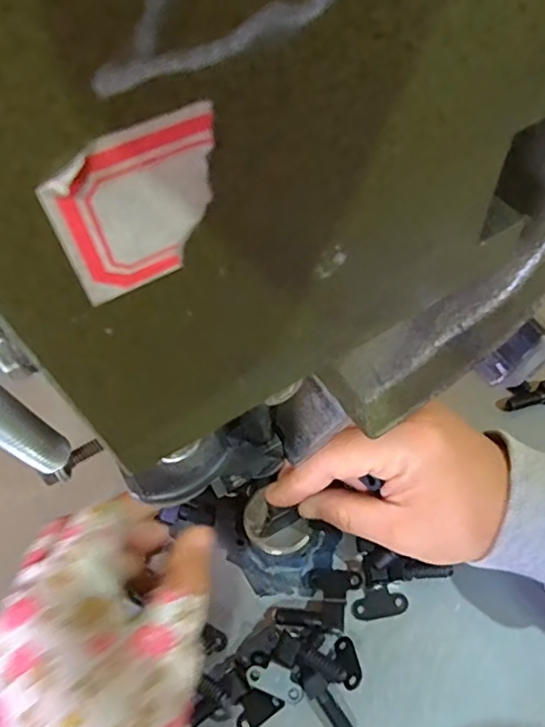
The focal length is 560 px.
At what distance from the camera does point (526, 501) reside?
0.244 meters

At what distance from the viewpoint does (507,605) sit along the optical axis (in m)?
0.295

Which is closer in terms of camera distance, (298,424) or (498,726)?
(298,424)

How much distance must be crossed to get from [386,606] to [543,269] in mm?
226

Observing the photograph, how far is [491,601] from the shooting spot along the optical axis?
11.69 inches

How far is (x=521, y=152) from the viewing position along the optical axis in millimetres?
133

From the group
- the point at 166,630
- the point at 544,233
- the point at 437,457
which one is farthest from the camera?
the point at 437,457

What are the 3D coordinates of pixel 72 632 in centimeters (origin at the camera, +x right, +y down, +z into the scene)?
(-6.9, 9.3, 19.5)

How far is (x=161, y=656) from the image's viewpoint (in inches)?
8.13

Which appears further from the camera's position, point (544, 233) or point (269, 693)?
point (269, 693)

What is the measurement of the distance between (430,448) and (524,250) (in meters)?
0.124

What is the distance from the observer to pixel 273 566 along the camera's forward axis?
0.314 metres

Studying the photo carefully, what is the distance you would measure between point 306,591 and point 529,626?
11.8cm

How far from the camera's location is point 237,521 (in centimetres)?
31.7

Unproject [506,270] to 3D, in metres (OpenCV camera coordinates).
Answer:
(0.058, -0.023, 0.138)

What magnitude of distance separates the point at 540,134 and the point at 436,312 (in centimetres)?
5.0

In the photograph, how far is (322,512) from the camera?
0.282 meters

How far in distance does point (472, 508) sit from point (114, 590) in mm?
151

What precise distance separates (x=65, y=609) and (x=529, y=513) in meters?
0.192

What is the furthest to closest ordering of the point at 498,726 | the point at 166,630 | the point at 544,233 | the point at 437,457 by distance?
1. the point at 498,726
2. the point at 437,457
3. the point at 166,630
4. the point at 544,233

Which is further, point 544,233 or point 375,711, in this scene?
point 375,711

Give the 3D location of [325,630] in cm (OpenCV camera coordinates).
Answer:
(2.8, 13.9, 28.9)

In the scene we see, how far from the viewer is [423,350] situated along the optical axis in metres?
0.157
